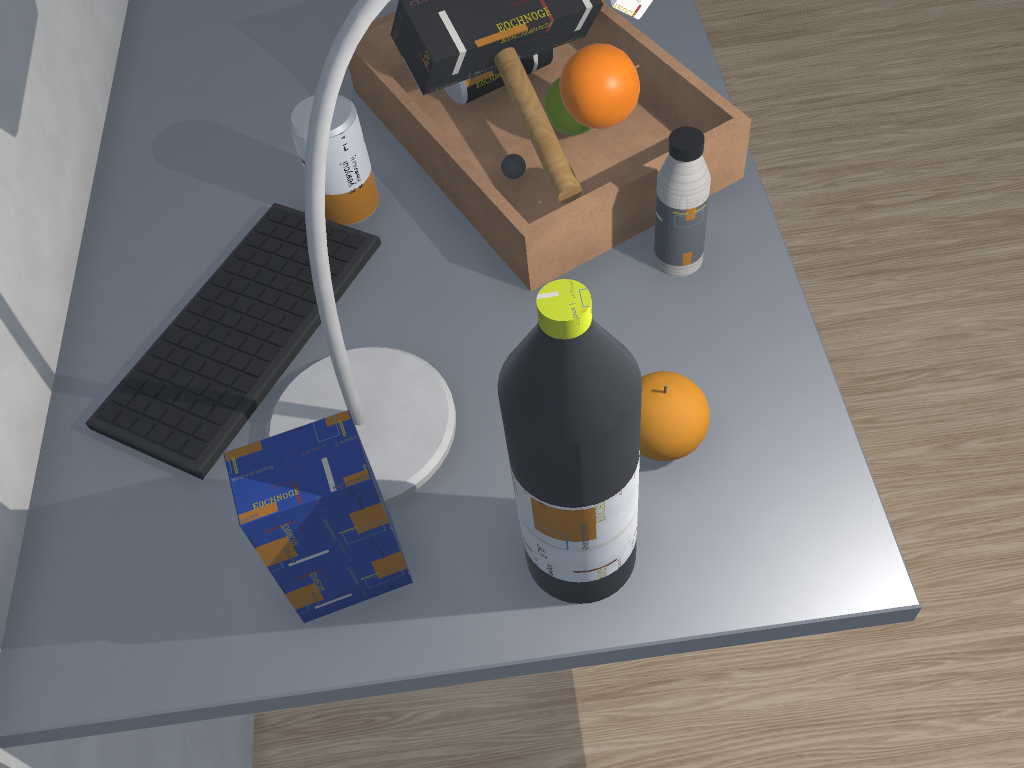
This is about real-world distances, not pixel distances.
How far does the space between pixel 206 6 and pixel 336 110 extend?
46.4 centimetres

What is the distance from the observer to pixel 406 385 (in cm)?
88.5

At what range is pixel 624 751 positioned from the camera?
4.409ft

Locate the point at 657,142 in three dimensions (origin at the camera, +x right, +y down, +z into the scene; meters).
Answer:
(0.155, -0.257, 1.062)

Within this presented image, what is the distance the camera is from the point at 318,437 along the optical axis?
683 mm

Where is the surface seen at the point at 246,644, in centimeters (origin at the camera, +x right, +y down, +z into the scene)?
(-20.6, 20.2, 77.6)

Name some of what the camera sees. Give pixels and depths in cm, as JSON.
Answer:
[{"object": "bottle", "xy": [682, 204], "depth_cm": 87.8}, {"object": "can", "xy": [343, 162], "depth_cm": 96.4}]

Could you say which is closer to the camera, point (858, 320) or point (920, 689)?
point (920, 689)

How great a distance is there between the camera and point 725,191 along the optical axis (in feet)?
3.331

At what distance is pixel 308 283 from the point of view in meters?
0.971

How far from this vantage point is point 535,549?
72.6cm

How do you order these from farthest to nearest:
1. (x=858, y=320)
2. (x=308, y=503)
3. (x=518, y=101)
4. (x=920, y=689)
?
(x=858, y=320), (x=920, y=689), (x=518, y=101), (x=308, y=503)

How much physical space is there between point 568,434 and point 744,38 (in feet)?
6.127

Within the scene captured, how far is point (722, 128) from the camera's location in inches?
37.79

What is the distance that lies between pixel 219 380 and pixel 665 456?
408 mm

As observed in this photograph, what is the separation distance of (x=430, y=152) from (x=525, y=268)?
0.589 feet

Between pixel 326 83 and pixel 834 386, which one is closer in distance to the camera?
pixel 326 83

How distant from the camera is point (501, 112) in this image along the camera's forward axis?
3.647 feet
